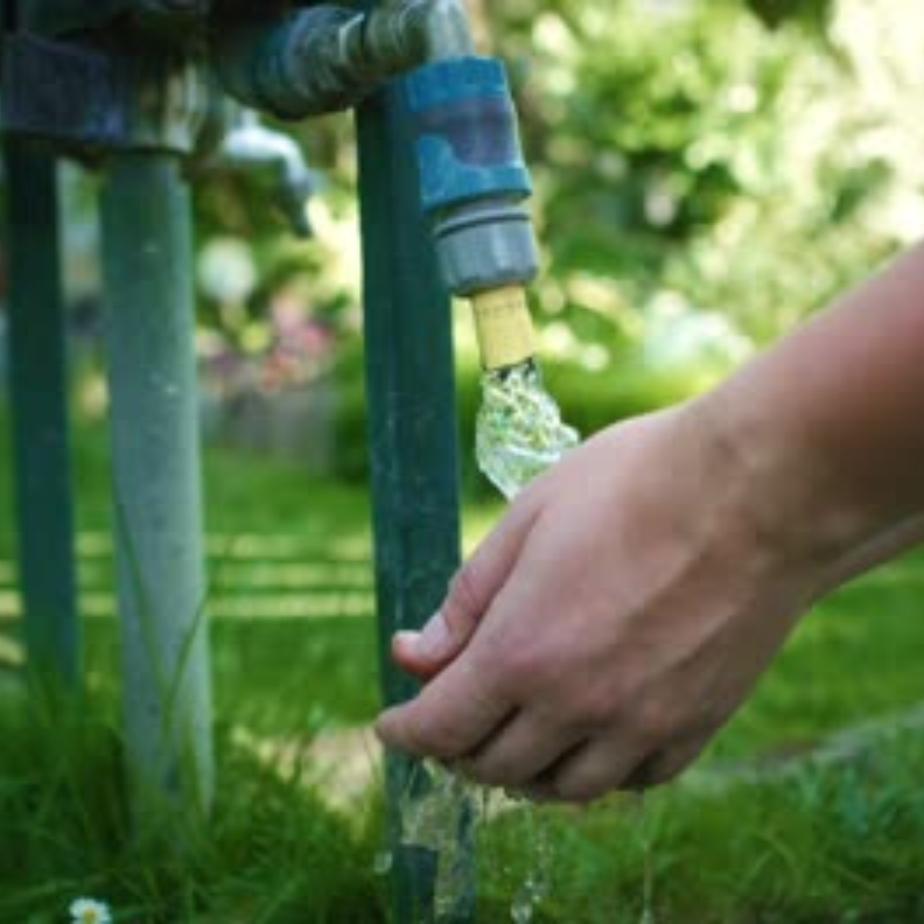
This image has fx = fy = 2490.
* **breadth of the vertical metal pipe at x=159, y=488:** 1.8 inches
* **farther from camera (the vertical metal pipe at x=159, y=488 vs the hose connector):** The vertical metal pipe
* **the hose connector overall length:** 3.7 inches
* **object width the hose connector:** 1.7 inches
